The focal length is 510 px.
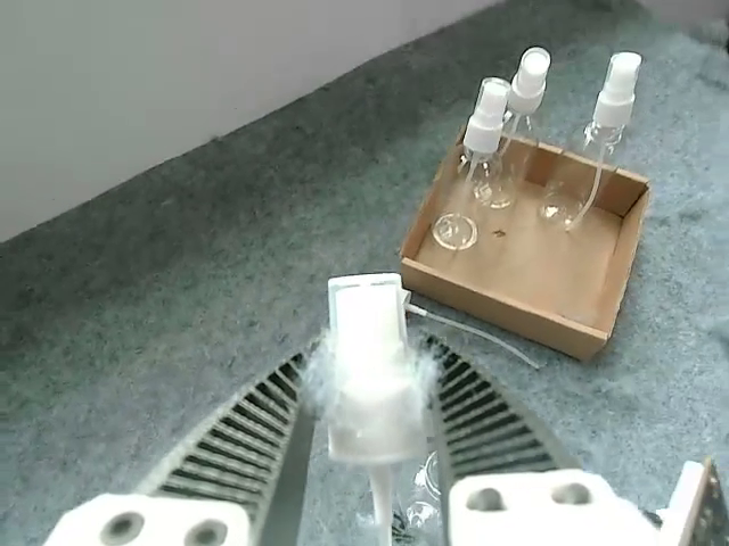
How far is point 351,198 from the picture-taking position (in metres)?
0.46

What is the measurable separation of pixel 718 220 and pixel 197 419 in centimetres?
45.3

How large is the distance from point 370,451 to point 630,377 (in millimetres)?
328

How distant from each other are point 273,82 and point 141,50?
0.416 feet

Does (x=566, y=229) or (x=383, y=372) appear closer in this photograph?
(x=383, y=372)

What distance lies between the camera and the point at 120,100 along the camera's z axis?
41.1cm

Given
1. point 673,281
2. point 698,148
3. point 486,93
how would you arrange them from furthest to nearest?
1. point 698,148
2. point 673,281
3. point 486,93

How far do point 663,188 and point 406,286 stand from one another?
253 mm

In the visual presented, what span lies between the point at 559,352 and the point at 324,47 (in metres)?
0.35

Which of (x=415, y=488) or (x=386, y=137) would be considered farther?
(x=386, y=137)

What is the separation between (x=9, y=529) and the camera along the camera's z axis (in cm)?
33.0

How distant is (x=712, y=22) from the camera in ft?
1.86

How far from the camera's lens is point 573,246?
16.87 inches

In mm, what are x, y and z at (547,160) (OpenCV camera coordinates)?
(155, -93, 436)

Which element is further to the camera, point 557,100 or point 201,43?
point 557,100

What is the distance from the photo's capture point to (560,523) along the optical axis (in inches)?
2.84

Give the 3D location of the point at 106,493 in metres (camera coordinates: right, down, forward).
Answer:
(-0.170, 0.147, 0.340)

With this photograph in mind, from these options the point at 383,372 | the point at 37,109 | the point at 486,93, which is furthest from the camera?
the point at 37,109

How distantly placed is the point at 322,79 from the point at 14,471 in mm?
422

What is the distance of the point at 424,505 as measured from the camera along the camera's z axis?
335mm

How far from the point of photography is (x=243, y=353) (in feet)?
1.27

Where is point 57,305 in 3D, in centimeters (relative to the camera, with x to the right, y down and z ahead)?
(-24.3, 2.7, 40.9)

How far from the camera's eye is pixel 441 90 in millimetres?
521
